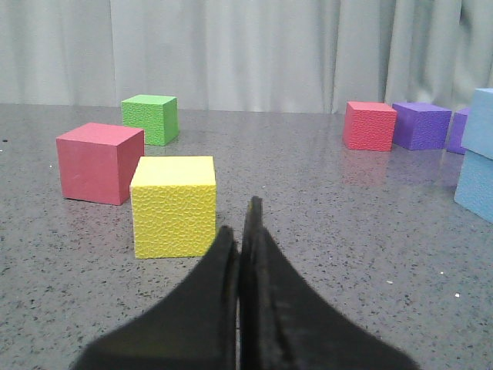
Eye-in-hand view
Between the crimson cube near 99,163 and the yellow cube near 173,205, the one that comes first in depth is the yellow cube.
A grasp on the yellow cube near 173,205 requires a jaw opening of about 0.059 meters.
